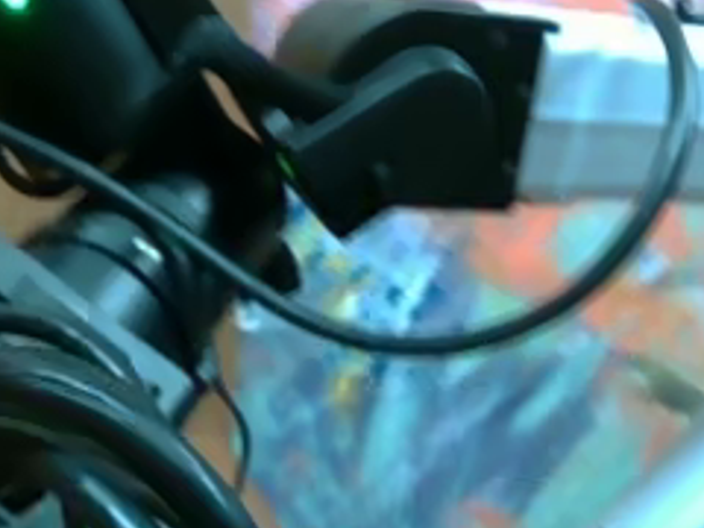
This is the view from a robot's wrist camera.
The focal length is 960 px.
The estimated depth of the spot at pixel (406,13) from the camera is 27.2 cm.
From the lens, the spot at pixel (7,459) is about 9.9 cm away.
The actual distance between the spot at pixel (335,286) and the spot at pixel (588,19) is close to 66.8 cm.
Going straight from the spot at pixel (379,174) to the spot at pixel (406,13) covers 4.4 cm.
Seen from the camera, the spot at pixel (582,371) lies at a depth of 113.3 cm.
